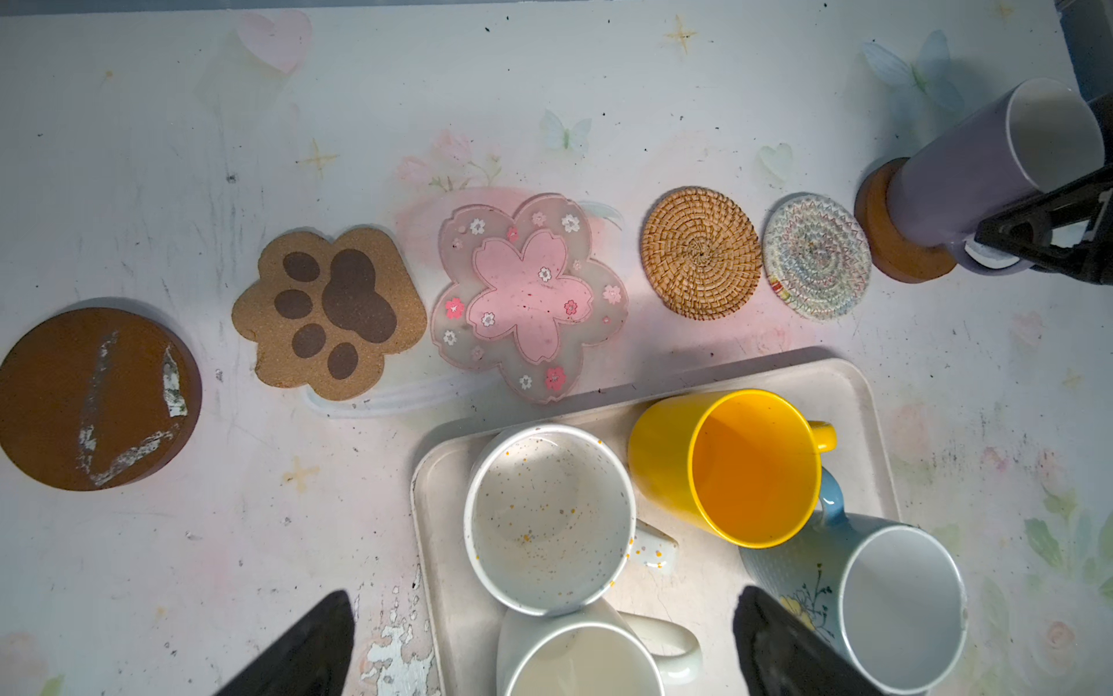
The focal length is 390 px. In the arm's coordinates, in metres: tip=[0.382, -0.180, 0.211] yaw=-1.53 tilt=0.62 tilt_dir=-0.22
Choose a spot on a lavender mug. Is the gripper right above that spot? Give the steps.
Lavender mug: at (991, 153)
Where the gripper would land: (499, 478)
Gap right in the image ≈ 0.335 m
Gap up in the image ≈ 0.210 m
Image right, in the arm's axes = (cos(yaw), sin(yaw)) = (cos(-1.53), sin(-1.53)) = (0.041, -0.999)
Image up, in the arm's axes = (-sin(yaw), cos(yaw)) = (0.999, 0.041)
Move = gap right × image right + gap up × image up = 0.335 × (0.041, -0.999) + 0.210 × (0.999, 0.041) = (0.224, -0.326) m
New position = tip + move = (0.382, -0.180) + (0.224, -0.326) = (0.606, -0.506) m
Length of the move = √(0.224² + (-0.326)²) = 0.396 m
Lined up (within 0.02 m)? 0.396 ≥ 0.02, so no
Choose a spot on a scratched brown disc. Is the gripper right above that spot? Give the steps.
Scratched brown disc: at (98, 375)
Where the gripper would land: (499, 478)
Gap right in the image ≈ -0.254 m
Gap up in the image ≈ 0.067 m
Image right, in the arm's axes = (cos(yaw), sin(yaw)) = (cos(-1.53), sin(-1.53)) = (0.041, -0.999)
Image up, in the arm's axes = (-sin(yaw), cos(yaw)) = (0.999, 0.041)
Move = gap right × image right + gap up × image up = -0.254 × (0.041, -0.999) + 0.067 × (0.999, 0.041) = (0.057, 0.256) m
New position = tip + move = (0.382, -0.180) + (0.057, 0.256) = (0.439, 0.076) m
Length of the move = √(0.057² + 0.256²) = 0.262 m
Lined up (within 0.02 m)? 0.262 ≥ 0.02, so no
